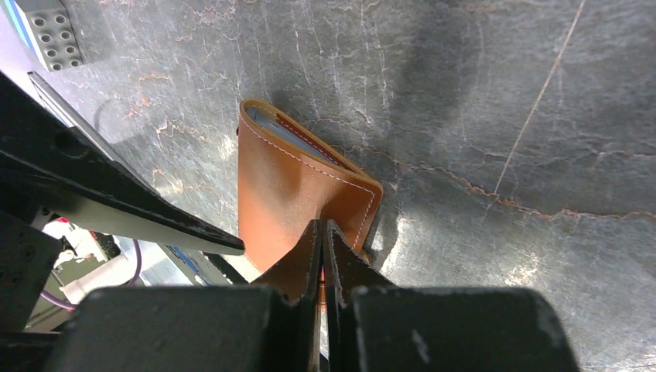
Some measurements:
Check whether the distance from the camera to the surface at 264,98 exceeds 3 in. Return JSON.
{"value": true}
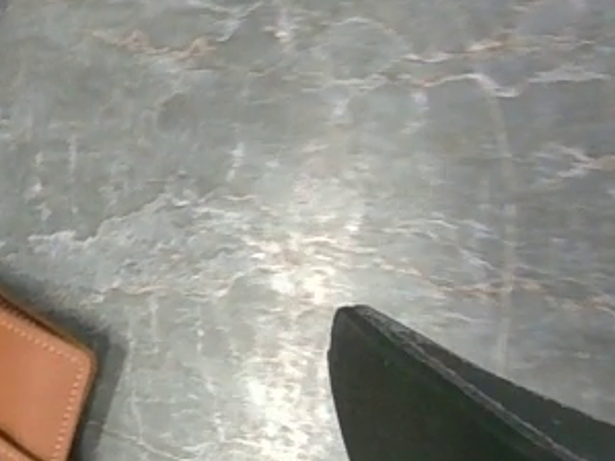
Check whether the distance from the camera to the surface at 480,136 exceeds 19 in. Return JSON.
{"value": false}
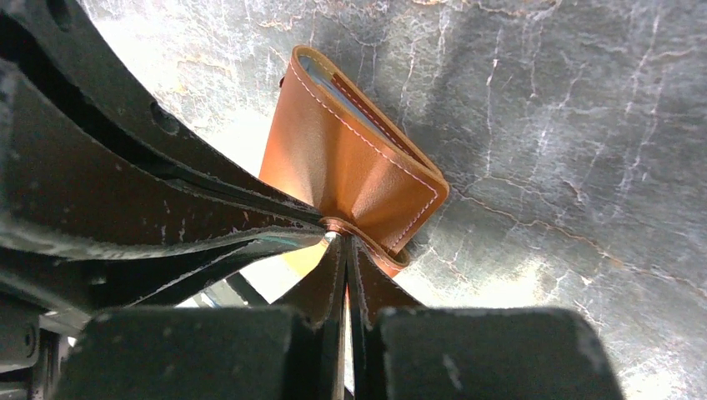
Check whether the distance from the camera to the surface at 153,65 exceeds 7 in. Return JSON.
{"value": true}
